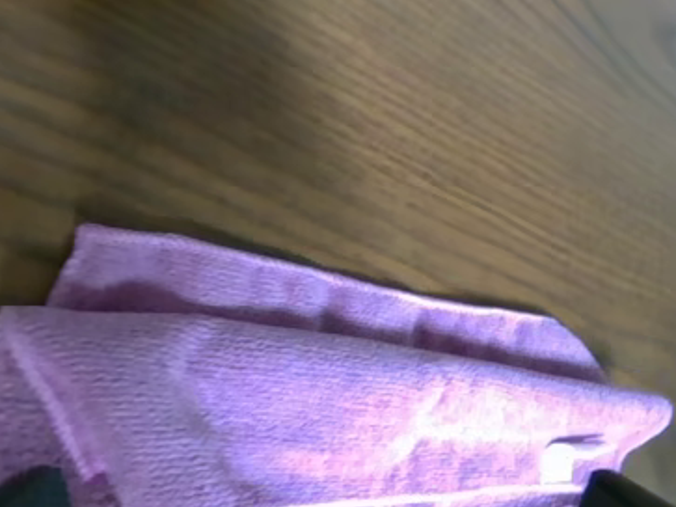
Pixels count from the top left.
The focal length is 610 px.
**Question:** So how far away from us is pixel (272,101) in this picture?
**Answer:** Approximately 222mm.

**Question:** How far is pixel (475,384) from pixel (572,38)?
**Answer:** Approximately 205mm.

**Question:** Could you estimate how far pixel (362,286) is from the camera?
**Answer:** Approximately 236mm.

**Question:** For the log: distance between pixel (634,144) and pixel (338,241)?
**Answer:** Approximately 224mm.

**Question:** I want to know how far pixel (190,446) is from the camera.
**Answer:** Approximately 168mm.

